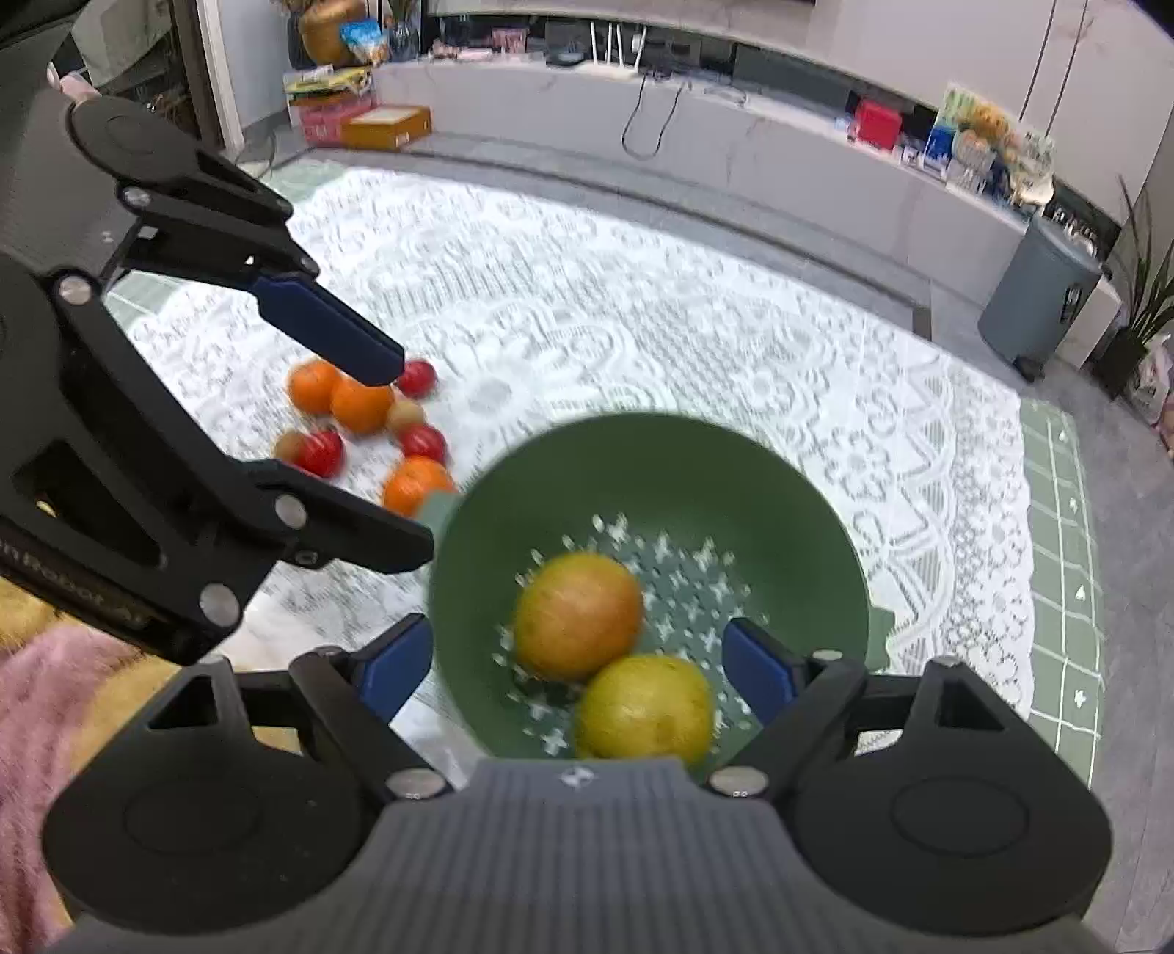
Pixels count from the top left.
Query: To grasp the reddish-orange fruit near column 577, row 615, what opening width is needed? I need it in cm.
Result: roughly 5.9cm
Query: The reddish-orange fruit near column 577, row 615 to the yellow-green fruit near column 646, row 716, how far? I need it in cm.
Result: Around 5.5cm.
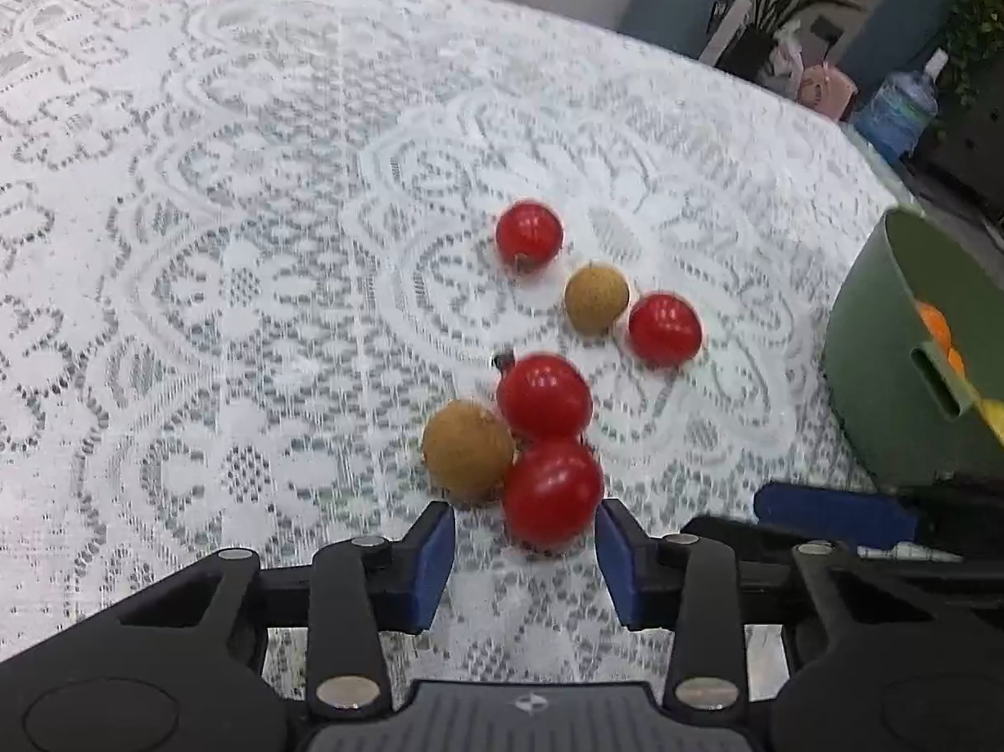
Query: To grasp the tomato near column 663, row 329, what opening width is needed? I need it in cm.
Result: roughly 3.1cm
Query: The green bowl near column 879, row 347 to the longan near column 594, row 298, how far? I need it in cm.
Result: Around 12.9cm.
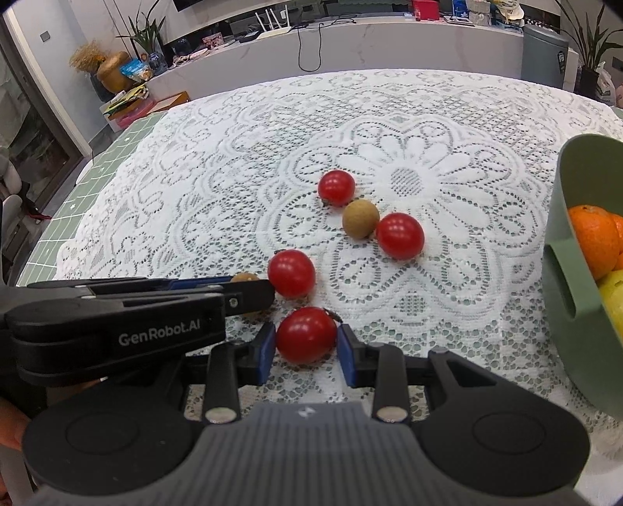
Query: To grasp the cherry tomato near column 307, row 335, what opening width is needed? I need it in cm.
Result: roughly 3.0cm
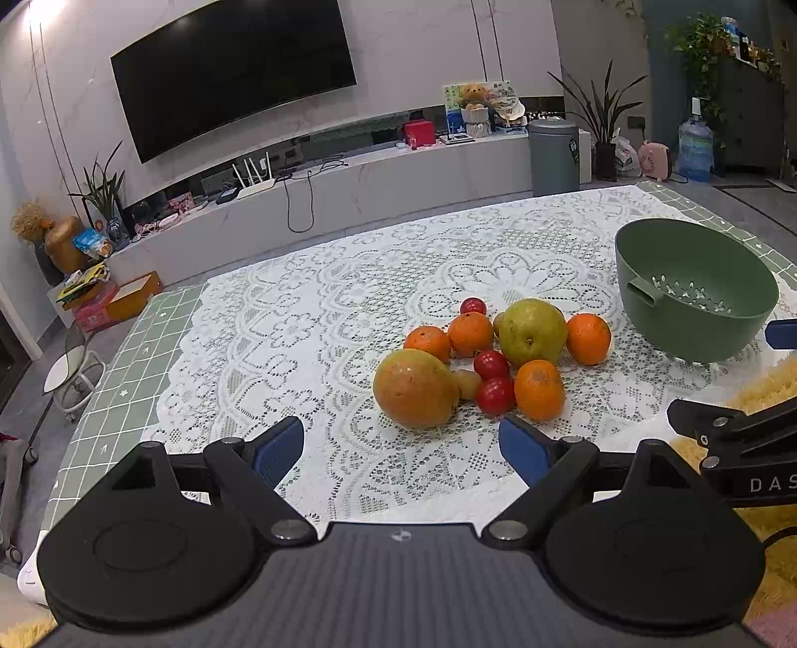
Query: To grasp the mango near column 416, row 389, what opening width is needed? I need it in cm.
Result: roughly 6.8cm
